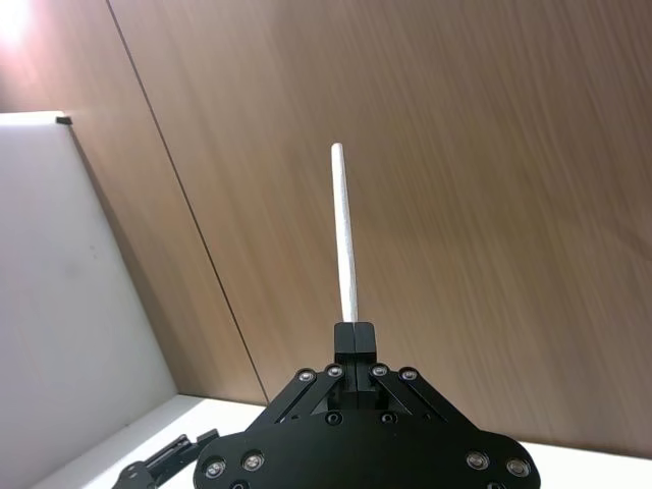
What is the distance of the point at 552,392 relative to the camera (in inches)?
12.67

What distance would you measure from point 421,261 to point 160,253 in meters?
0.448

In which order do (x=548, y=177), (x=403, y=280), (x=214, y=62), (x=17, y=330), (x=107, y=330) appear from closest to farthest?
(x=548, y=177) → (x=403, y=280) → (x=214, y=62) → (x=17, y=330) → (x=107, y=330)

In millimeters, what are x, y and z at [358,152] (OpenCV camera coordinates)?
(28, -80, 351)

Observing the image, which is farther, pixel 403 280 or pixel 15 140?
pixel 15 140

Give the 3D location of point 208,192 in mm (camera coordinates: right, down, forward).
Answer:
(-149, -65, 506)

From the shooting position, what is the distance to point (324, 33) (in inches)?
13.05

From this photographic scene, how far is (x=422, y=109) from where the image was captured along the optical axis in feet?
0.995

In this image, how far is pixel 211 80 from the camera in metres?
0.433

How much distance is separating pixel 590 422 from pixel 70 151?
2.669 feet

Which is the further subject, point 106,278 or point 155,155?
point 106,278

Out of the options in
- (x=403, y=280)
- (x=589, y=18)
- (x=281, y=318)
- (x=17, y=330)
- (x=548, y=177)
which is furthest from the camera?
(x=17, y=330)

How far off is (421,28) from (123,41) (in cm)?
40.5

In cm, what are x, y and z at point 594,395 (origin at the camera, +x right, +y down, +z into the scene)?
(20.4, 11.6, 30.2)

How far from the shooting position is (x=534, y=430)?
0.348 metres

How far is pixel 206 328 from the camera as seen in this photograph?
0.631m

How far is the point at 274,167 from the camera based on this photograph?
42.0 cm

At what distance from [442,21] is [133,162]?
0.483 m

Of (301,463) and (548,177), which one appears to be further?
(548,177)

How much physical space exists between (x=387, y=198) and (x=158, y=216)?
395mm

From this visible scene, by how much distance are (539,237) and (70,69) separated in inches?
26.88

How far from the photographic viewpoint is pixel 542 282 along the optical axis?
0.964 feet

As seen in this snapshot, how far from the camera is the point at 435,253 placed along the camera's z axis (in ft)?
1.114
